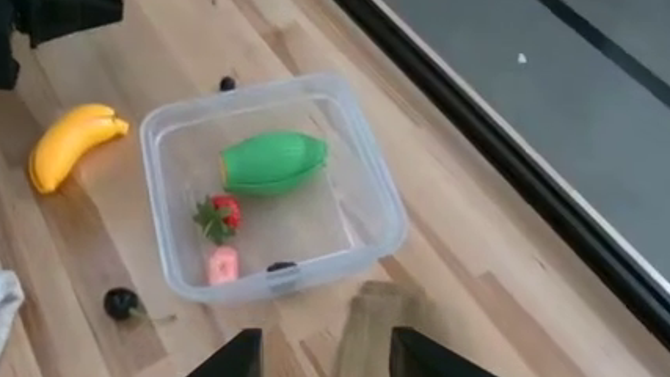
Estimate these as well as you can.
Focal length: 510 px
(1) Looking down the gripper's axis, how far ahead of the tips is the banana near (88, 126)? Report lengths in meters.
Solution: about 0.362 m
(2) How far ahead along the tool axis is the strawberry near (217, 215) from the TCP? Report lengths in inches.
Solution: about 11.3 in
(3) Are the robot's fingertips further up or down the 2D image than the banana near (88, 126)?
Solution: down
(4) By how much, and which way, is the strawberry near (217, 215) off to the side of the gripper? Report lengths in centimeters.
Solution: left by 6.3 cm
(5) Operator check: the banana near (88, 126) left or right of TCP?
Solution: left
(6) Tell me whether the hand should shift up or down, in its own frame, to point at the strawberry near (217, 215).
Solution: down
